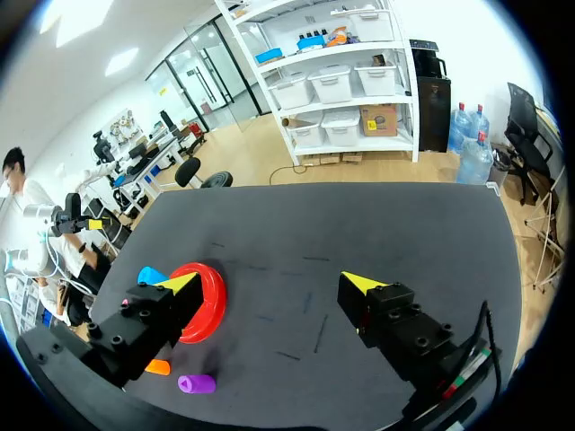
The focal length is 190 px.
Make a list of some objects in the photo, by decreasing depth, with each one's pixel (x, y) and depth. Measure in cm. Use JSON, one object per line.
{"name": "cardboard box", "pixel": [314, 160], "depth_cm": 168.5}
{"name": "cardboard box", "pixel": [328, 158], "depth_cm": 158.8}
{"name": "white storage bin", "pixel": [306, 136], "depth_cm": 152.5}
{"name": "cardboard box", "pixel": [351, 156], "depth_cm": 148.5}
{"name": "black office chair", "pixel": [190, 168], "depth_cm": 142.2}
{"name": "white storage bin", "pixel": [341, 127], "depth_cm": 131.6}
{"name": "cardboard box", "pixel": [376, 120], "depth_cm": 125.9}
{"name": "white metal shelf", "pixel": [402, 142], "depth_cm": 123.9}
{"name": "white storage bin", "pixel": [293, 91], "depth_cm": 122.3}
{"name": "white metal shelf", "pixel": [359, 98], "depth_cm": 108.6}
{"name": "white storage bin", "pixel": [331, 83], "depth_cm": 105.2}
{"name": "white storage bin", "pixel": [375, 81], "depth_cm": 93.7}
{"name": "red plate", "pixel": [209, 316], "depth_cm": 27.0}

